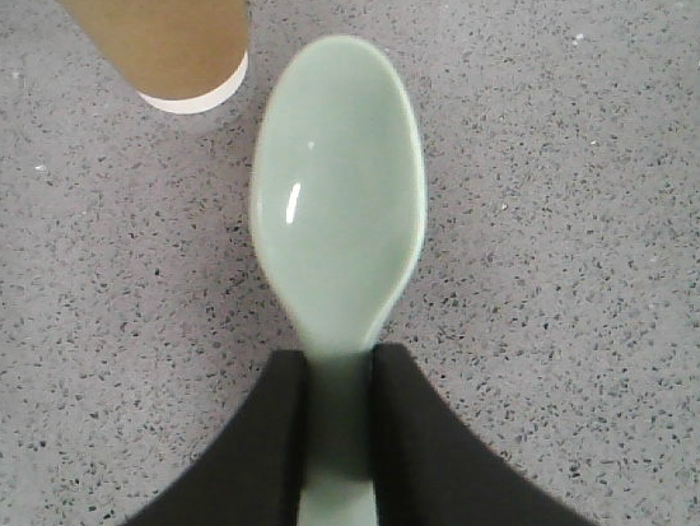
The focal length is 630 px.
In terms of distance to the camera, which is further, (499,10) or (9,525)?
(499,10)

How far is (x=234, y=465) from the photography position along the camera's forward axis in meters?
0.080

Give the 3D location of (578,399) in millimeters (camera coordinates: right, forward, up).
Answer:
(90, 255, -53)

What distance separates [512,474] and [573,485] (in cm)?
18.8

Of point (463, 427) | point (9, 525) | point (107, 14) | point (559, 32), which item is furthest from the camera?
point (559, 32)

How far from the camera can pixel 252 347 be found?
10.32 inches

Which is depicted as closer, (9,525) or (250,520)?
(250,520)

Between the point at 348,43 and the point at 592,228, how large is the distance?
181mm

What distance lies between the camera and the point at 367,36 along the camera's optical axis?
0.305m

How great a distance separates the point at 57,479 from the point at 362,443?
0.187m

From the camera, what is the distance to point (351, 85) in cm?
12.9

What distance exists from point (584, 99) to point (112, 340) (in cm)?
23.6

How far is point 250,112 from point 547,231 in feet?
0.478

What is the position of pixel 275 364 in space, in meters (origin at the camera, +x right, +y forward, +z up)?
(-0.013, 0.108, -0.017)

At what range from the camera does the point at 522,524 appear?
67 millimetres

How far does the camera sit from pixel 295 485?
95mm

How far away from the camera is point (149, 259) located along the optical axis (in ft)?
0.898

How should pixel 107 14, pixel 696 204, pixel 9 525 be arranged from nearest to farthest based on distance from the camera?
1. pixel 107 14
2. pixel 9 525
3. pixel 696 204

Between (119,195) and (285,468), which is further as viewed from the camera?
(119,195)

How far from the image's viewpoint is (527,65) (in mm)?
299

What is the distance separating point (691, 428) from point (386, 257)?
191mm

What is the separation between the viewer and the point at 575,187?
0.281 meters

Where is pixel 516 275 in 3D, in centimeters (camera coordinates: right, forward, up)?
(7.0, 26.9, -0.5)
